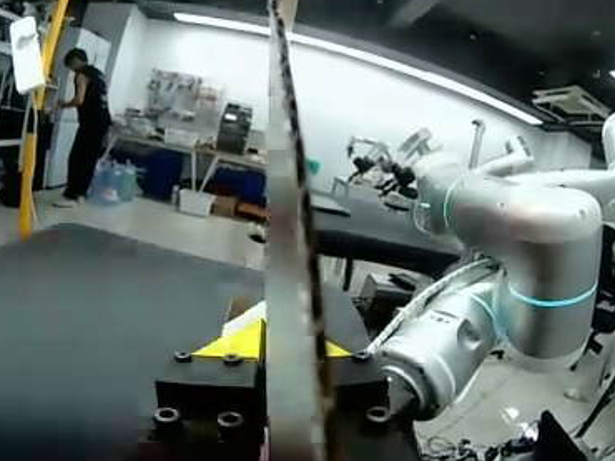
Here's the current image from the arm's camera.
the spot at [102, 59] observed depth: 351.8 centimeters
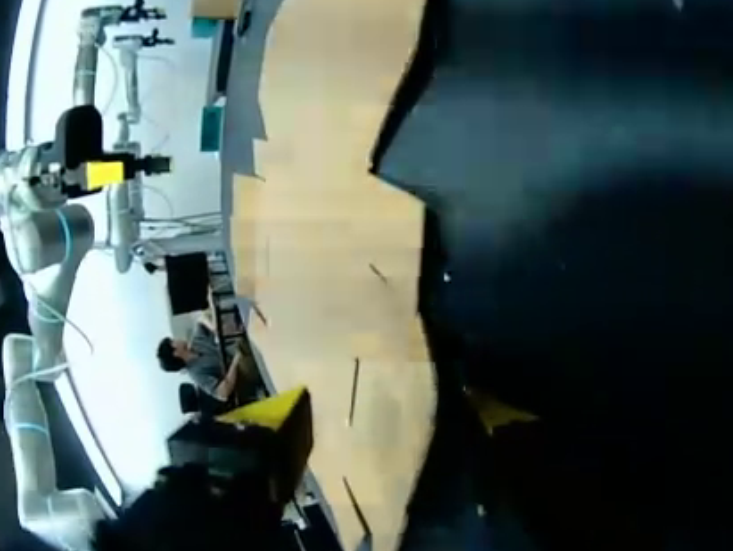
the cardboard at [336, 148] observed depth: 17.2 centimeters
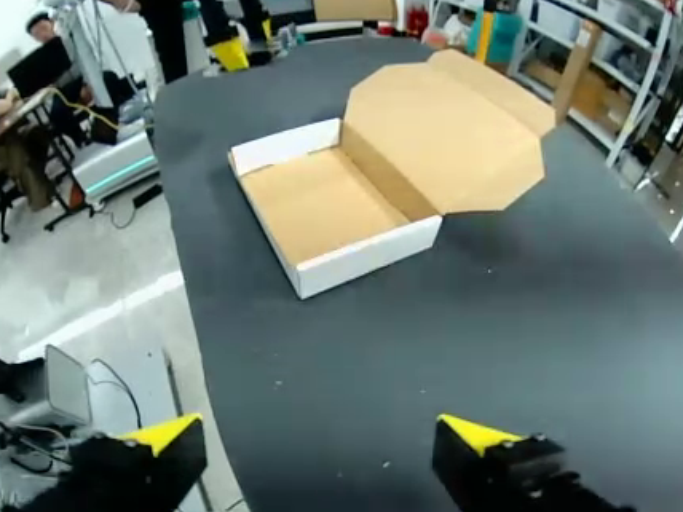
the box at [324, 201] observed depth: 36.3 centimeters
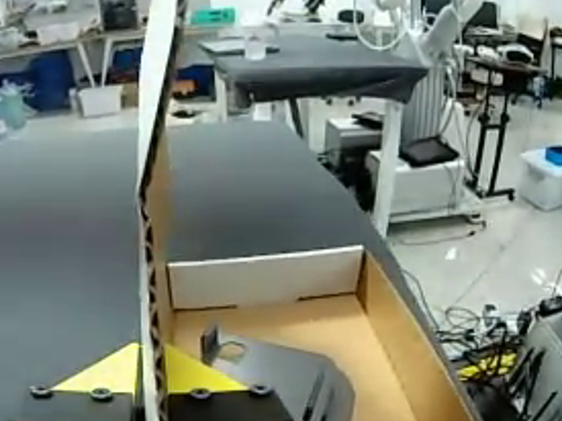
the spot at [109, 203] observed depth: 43.5 centimeters
